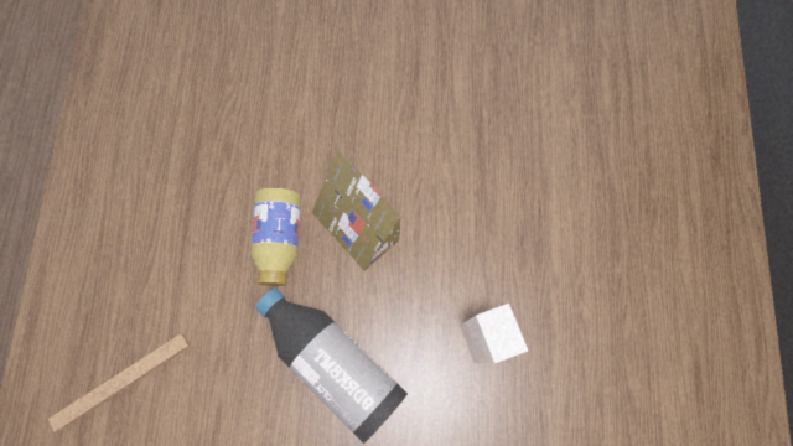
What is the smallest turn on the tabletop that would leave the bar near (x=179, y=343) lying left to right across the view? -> Roughly 34°
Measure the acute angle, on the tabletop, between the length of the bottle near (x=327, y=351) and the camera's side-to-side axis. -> Roughly 43°
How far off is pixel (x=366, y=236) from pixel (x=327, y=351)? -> Roughly 5 in
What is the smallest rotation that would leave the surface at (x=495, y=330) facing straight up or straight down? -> Roughly 0°
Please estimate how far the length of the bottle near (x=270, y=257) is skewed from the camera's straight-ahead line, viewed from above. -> Roughly 0°
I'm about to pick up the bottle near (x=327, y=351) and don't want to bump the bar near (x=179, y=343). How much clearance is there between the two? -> Roughly 3 in
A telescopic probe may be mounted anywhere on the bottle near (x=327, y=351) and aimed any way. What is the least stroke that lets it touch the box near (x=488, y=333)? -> Roughly 3 in
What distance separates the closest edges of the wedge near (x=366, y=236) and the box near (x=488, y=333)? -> Roughly 4 in
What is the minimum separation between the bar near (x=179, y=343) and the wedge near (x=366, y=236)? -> Roughly 7 in
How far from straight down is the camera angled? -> Roughly 15°
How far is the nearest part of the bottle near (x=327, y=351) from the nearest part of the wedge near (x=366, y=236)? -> Roughly 3 in
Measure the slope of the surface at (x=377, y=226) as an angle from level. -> Roughly 63°
